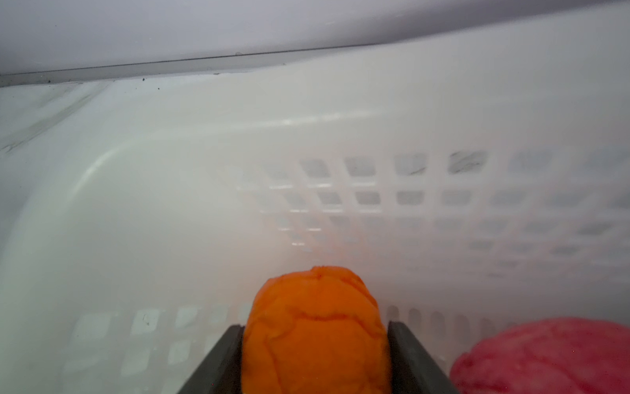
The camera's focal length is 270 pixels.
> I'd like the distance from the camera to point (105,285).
7.1 centimetres
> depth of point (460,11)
15.3 centimetres
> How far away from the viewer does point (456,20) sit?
15.9 centimetres
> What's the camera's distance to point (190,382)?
6.9 centimetres
